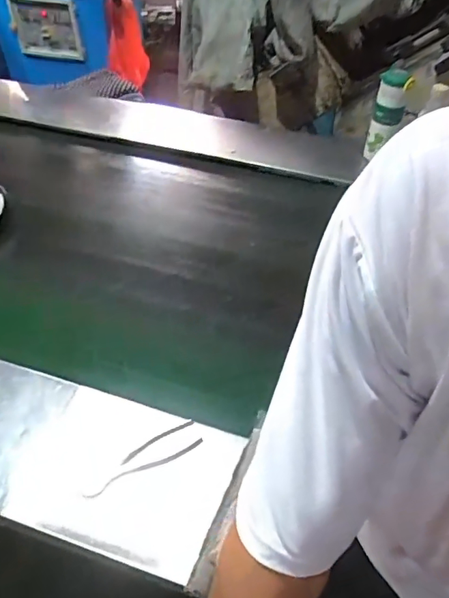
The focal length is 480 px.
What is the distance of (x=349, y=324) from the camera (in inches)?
10.09

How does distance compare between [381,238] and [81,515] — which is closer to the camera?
[381,238]

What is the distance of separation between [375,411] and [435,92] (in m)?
1.192

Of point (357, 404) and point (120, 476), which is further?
point (120, 476)

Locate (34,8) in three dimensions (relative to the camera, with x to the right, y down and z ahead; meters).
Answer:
(-0.835, -1.276, 2.103)

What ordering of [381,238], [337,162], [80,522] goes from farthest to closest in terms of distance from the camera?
[337,162], [80,522], [381,238]

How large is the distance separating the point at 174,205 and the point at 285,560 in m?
1.022

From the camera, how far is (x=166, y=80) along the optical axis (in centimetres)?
245.9

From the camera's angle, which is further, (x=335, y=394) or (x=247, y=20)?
(x=247, y=20)

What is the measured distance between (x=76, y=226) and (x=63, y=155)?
0.809 feet

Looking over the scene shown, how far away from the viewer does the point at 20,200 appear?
118.2 cm

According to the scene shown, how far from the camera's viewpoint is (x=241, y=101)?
62.14 inches

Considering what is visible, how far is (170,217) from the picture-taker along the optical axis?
1.214 meters

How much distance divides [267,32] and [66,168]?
0.818 meters

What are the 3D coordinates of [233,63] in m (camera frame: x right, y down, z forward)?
(0.030, -0.770, 1.567)

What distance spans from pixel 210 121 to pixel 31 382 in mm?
1090

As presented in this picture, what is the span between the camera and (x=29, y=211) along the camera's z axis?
119.6 cm

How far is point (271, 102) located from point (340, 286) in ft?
4.868

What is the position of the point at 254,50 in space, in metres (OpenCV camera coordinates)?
(0.100, -0.816, 1.571)

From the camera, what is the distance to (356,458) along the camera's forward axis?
0.281 m

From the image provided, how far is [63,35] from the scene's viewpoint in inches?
88.77

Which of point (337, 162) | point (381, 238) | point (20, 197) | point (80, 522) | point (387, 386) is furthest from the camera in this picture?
point (337, 162)

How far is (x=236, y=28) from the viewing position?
1.537m
